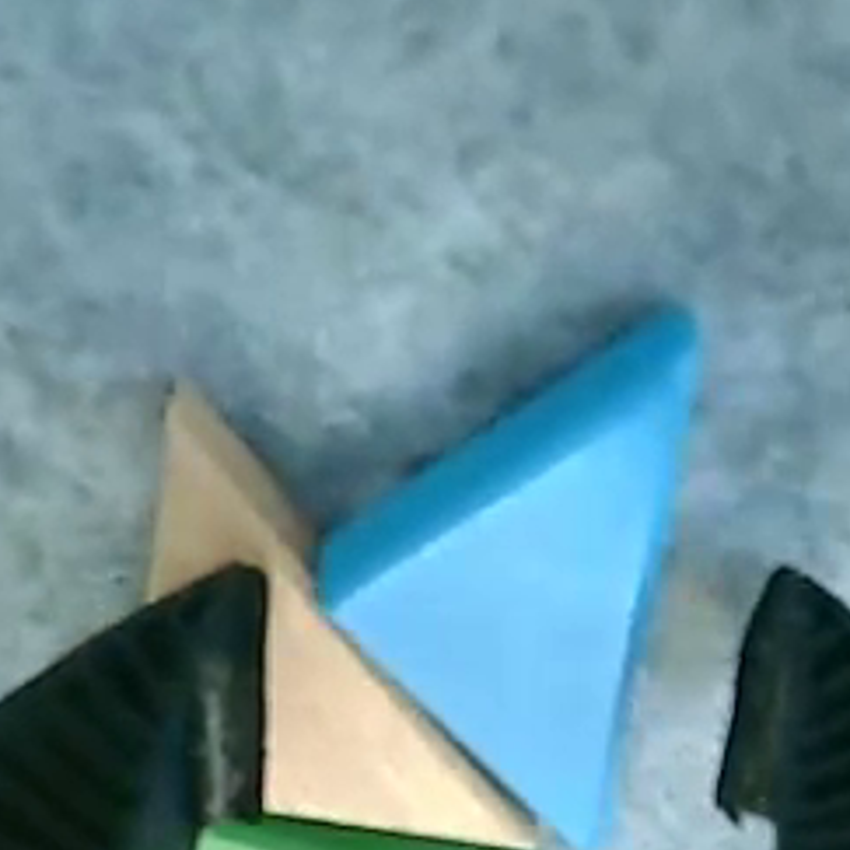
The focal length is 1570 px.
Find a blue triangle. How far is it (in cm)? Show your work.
Location: (526, 550)
Edge pixels: (344, 522), (656, 584)
Span in the image = sqrt((656 - 344)^2 + (584 - 522)^2) = 318 px
Physical span: about 2.4 cm
Distance = focal length * physical span / span in the image = 1570 * 2.4 / 318 = 11.8 cm
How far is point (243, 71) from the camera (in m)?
0.108
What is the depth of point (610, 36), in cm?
10.4
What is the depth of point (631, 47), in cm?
10.4
